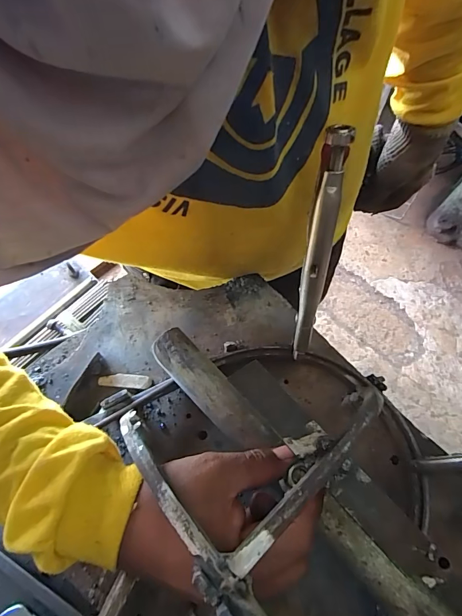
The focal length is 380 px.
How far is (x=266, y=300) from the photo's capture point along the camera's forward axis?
36.8cm

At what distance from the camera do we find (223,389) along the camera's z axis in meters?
0.29

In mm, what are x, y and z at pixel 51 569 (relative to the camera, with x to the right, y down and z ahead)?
(-106, 154, 209)

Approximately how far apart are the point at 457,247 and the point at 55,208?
1557 millimetres

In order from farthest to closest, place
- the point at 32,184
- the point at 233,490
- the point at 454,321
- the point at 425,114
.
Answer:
the point at 454,321
the point at 425,114
the point at 233,490
the point at 32,184

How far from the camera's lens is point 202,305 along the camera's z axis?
1.195 ft

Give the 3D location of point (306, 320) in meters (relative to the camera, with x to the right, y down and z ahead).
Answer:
(0.056, 0.010, 0.283)

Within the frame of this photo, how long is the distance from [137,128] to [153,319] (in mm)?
211

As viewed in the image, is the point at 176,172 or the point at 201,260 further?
the point at 201,260

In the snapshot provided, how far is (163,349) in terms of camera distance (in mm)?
300

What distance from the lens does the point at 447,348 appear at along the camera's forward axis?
126.0cm

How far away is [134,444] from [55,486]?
49 millimetres

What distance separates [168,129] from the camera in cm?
18.1

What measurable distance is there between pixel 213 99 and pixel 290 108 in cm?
8.4

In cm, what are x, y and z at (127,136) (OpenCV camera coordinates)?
(-4.6, -7.6, 17.0)

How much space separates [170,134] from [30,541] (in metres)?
0.23

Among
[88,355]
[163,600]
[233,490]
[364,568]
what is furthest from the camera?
[88,355]

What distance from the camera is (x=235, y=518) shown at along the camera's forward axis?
206 mm

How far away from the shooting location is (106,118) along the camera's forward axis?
0.537 ft

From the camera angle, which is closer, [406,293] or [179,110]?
[179,110]

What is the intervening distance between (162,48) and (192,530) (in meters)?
0.21

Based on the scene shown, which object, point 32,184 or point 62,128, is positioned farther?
point 32,184

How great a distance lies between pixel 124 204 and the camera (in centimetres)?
19.6
